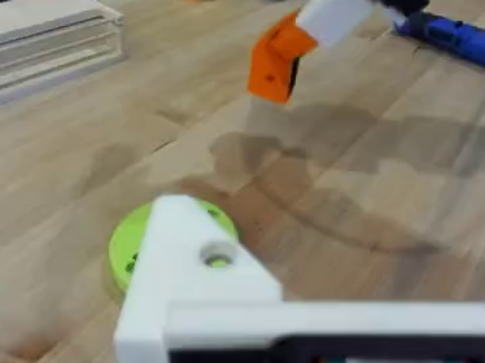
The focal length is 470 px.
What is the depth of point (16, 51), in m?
0.473
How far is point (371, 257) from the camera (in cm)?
36.1
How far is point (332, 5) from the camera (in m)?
0.327
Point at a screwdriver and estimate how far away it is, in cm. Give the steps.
Location: (475, 42)
Endpoints: (464, 58), (475, 26)
Size in pixels = sqrt((475 - 464)^2 + (58 - 26)^2) = 34 px
Actual size: about 4.4 cm
Distance from the camera = focal length * actual size / size in pixels = 470 * 4.4 / 34 = 60.8 cm
